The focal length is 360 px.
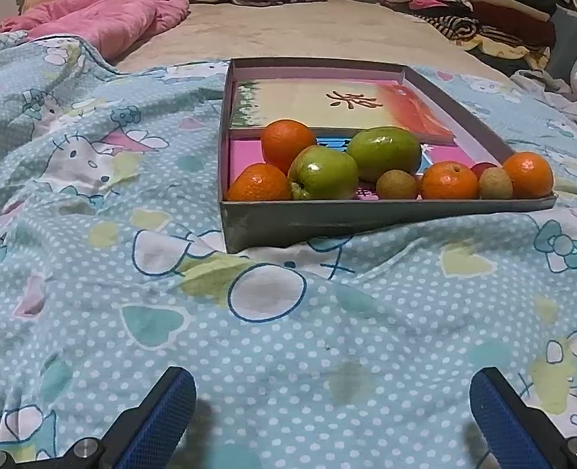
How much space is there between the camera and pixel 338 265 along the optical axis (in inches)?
7.57

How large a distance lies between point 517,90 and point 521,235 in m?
0.49

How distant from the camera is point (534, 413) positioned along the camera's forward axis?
0.07 metres

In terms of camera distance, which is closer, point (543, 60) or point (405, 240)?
point (405, 240)

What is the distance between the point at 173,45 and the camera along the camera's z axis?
62.1 cm

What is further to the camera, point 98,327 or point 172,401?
point 98,327

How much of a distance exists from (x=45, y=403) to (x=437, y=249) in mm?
213

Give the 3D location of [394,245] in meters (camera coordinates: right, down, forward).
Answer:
(0.057, 0.006, 0.191)

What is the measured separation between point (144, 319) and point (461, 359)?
5.71 inches

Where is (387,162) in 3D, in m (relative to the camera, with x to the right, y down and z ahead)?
(0.064, -0.048, 0.229)

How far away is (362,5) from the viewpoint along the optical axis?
4.522 ft

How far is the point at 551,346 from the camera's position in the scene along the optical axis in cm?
15.1

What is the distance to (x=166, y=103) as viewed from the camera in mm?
313

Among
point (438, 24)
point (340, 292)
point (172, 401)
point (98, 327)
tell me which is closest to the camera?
point (172, 401)

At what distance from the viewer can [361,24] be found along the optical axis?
901 millimetres

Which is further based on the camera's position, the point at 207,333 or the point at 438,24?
the point at 438,24

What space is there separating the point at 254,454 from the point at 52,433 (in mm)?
84

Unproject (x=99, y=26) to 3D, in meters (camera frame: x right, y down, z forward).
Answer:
(-0.340, -0.368, 0.494)

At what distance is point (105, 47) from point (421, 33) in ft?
2.75

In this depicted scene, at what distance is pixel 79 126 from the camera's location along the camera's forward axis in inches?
9.99

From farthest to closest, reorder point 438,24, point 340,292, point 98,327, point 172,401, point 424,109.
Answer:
point 438,24, point 424,109, point 340,292, point 98,327, point 172,401

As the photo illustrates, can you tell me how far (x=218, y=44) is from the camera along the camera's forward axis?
60.3 centimetres

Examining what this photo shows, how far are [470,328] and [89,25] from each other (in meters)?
0.68
